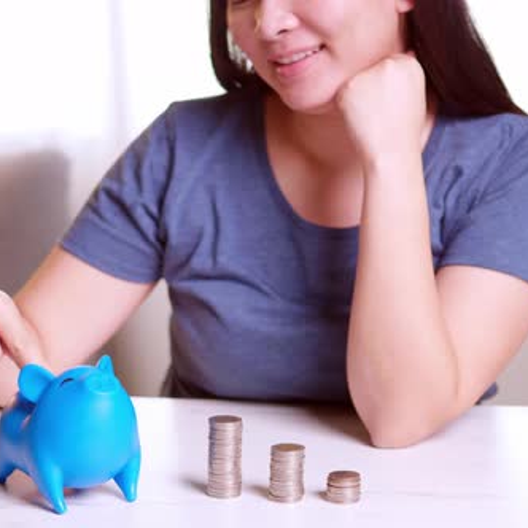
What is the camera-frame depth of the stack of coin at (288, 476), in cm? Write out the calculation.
Edge pixels: (286, 442), (285, 503)
True span parallel to the image plane ≈ 4.5 cm
Span in the image = √((286 − 285)² + (503 − 442)²) = 61 px
Focal length ≈ 1150 px
Depth = focal length × true span / span in the image = 1150 × 4.5 / 61 = 84.8 cm
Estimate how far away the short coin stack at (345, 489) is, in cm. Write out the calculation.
Edge pixels: (325, 487), (362, 487)
True span parallel to the image plane ≈ 2.7 cm
Span in the image = 362 − 325 = 37 px
Depth = focal length × true span / span in the image = 1150 × 2.7 / 37 = 83.9 cm
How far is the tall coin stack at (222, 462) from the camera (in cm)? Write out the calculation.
Edge pixels: (225, 414), (223, 498)
True span parallel to the image plane ≈ 6.4 cm
Span in the image = √((225 − 223)² + (498 − 414)²) = 84 px
Depth = focal length × true span / span in the image = 1150 × 6.4 / 84 = 87.6 cm
